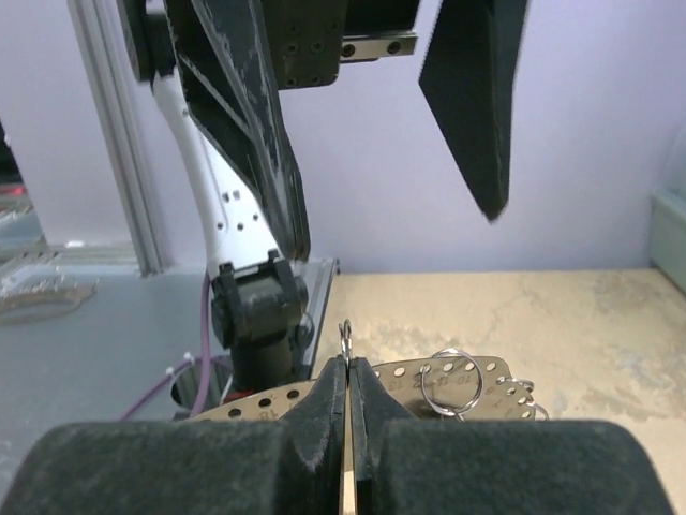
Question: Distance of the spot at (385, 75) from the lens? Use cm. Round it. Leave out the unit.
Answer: 64

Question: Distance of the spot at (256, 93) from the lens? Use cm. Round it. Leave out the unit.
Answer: 13

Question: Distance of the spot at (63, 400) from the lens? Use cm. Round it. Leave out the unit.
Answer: 51

